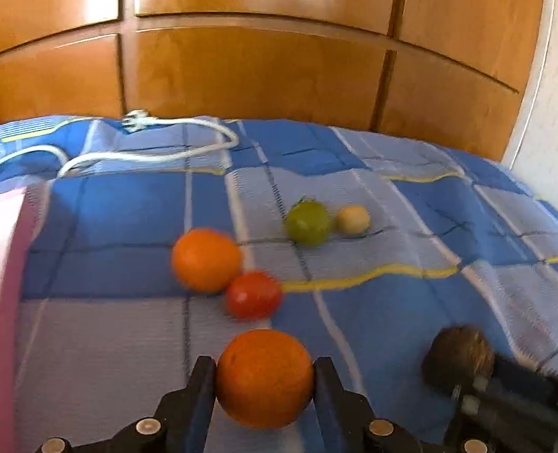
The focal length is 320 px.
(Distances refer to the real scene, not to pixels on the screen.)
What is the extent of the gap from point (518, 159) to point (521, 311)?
0.571 meters

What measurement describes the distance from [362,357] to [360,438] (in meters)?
0.093

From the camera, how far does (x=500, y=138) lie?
58.8cm

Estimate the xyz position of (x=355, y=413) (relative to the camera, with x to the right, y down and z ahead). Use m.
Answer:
(0.022, 0.052, 0.078)

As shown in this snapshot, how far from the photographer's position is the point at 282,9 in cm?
37.6

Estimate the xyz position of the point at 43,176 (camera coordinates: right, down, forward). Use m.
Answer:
(-0.235, -0.061, 0.263)

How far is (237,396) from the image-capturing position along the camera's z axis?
96 millimetres

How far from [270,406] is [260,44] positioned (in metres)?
0.442

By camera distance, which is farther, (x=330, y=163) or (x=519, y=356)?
(x=330, y=163)

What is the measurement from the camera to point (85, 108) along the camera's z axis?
381mm

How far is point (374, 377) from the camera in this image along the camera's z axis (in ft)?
0.478

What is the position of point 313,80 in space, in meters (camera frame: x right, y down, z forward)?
(0.053, -0.222, 0.451)

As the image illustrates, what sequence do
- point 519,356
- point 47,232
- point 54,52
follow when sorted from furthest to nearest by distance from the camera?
point 54,52 → point 47,232 → point 519,356

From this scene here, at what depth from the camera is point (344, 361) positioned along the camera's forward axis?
15.3 centimetres

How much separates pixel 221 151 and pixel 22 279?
0.234 m

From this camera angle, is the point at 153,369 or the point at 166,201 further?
the point at 166,201

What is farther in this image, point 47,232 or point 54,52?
point 54,52

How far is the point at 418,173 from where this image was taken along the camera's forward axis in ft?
1.267

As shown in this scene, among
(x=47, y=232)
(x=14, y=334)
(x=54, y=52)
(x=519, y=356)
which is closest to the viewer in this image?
(x=14, y=334)

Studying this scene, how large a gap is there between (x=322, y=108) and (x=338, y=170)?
0.186m

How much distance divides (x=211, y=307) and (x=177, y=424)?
106 mm

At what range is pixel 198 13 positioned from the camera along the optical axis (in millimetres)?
357

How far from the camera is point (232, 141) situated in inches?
14.12
